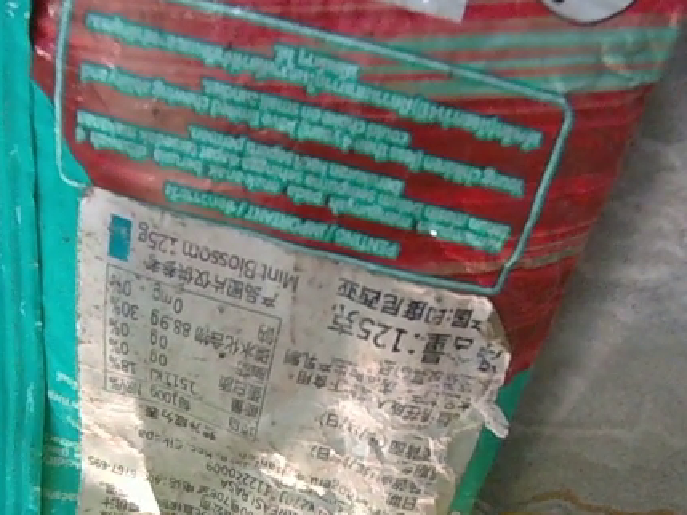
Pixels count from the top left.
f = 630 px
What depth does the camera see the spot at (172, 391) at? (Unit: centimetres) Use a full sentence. From where the picture was taken, the spot at (172, 391) is about 8.0 cm away.
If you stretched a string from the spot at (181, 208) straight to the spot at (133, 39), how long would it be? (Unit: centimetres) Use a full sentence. The 3D distance between the spot at (181, 208) and the spot at (133, 39) comes to 1.8 cm.
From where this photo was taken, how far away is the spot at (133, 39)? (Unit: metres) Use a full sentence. In camera coordinates, the spot at (133, 39) has a depth of 0.067 m.
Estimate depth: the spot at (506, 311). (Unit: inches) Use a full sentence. Relative to the camera, the spot at (506, 311) sits at a depth of 2.8 in.
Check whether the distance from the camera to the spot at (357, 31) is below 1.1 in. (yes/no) No.
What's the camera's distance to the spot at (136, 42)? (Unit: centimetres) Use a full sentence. In this image, the depth of the spot at (136, 42) is roughly 6.7 cm.
